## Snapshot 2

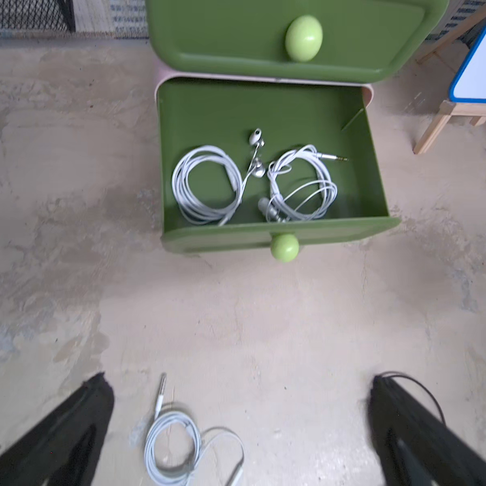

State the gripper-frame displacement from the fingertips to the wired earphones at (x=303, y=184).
It needs 6.0 centimeters to the right, 0.8 centimeters up and 20.3 centimeters forward.
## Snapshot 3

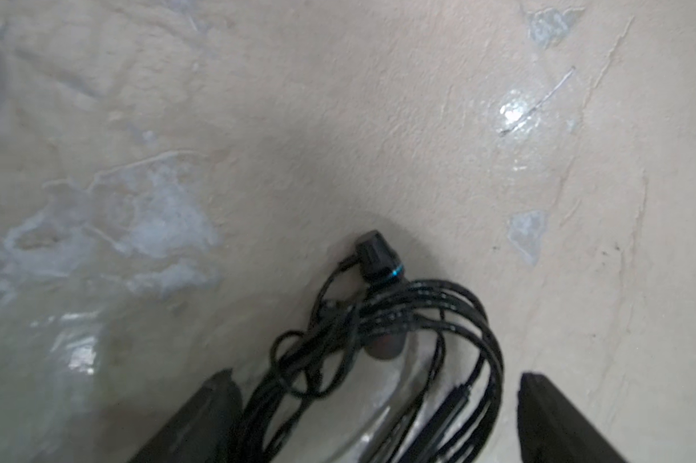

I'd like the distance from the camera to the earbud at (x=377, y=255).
That's 10.0 centimeters.
